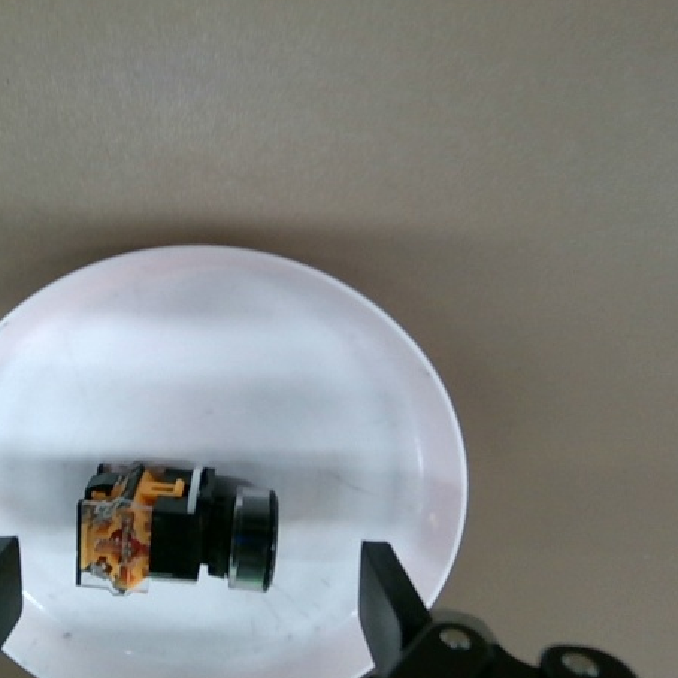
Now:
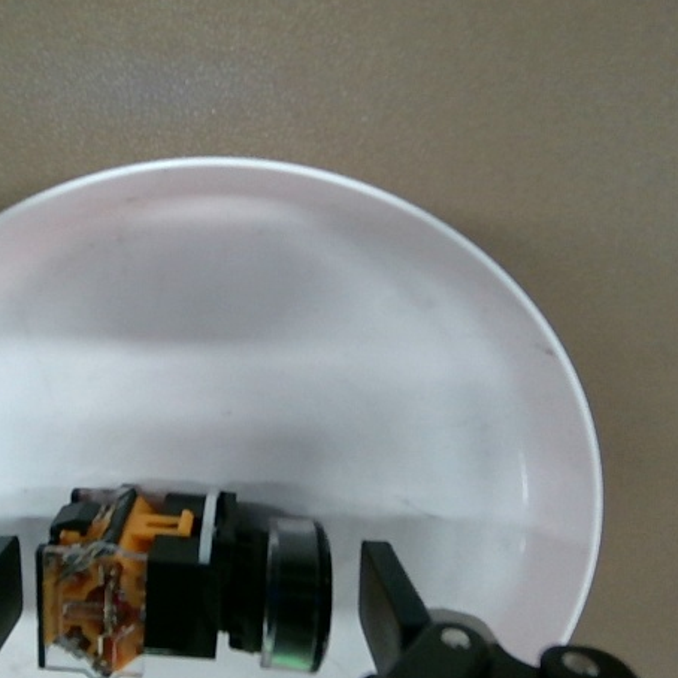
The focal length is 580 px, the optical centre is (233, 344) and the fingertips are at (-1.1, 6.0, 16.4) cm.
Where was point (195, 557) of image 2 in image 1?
[185, 509]
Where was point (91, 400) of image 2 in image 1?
[113, 401]
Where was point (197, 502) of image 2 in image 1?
[187, 474]
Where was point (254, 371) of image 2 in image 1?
[228, 382]
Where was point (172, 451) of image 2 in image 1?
[170, 437]
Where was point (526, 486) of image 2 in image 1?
[419, 461]
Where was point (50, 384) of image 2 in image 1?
[84, 389]
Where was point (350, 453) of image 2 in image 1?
[295, 440]
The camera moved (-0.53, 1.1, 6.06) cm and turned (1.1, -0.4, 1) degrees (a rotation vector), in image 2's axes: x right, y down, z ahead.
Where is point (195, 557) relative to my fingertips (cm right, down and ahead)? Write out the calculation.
Match in image 1: (185, 509)
Lens distortion: small
Without the rotation = (185, 509) rotated by (-1.1, 0.4, -1) degrees = (192, 522)
Disparity in y = 522 - 557 = -35 px
Pixels from centre = 522 - 344 = 178 px
Depth = (focal length * move down - pixels from centre * move ahead) / disparity = (580 * 1.1 - 178 * 6.06) / (-35) = (638 - 1078.68) / (-35) = -440.68 / (-35) = 12.6 cm
Right of the camera = (x - centre x) * depth / focal length = (195 - 233) * 12.6 / 580 = -0.8 cm
Down from the camera = (y - centre y) * depth / focal length = (557 - 344) * 12.6 / 580 = 4.6 cm
Offset = (right, down, depth) - fingertips = (-0.8, 4.6, 12.6) - (-1.1, 6.0, 16.4) = (0.3, -1.4, -3.8) cm
Would closing now pinch that exact spot? maybe
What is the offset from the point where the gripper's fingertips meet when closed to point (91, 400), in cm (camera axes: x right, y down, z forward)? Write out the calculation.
Match in image 1: (113, 401)
Lens distortion: small
Without the rotation = (113, 401) rotated by (-1.1, 0.4, -1) degrees = (118, 414)
Disparity in x = 118 - 91 = 27 px
Pixels from centre = 118 - 233 = -115 px
Depth = (focal length * move right - pixels from centre * move ahead) / disparity = (580 * (-0.53) - (-115) * 6.06) / 27 = (-307.4 - (-696.9)) / 27 = 389.5 / 27 = 14.4 cm
Right of the camera = (x - centre x) * depth / focal length = (91 - 233) * 14.4 / 580 = -3.5 cm
Down from the camera = (y - centre y) * depth / focal length = (400 - 344) * 14.4 / 580 = 1.4 cm
Offset = (right, down, depth) - fingertips = (-3.5, 1.4, 14.4) - (-1.1, 6.0, 16.4) = (-2.4, -4.6, -2.0) cm
Would closing now pinch that exact spot? no
